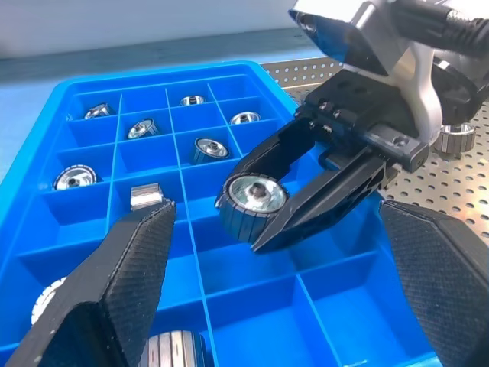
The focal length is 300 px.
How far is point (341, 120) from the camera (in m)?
0.147
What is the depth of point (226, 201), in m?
0.146
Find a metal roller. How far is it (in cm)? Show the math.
Position in the image: (252, 199)
Endpoints: (225, 229), (268, 176)
Size in pixels = sqrt((268 - 225)**2 + (229 - 176)**2) = 68 px
True size ~ 3.6 cm
Distance = focal length * true size / size in pixels = 300 * 3.6 / 68 = 15.9 cm
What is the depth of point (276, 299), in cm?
16.8
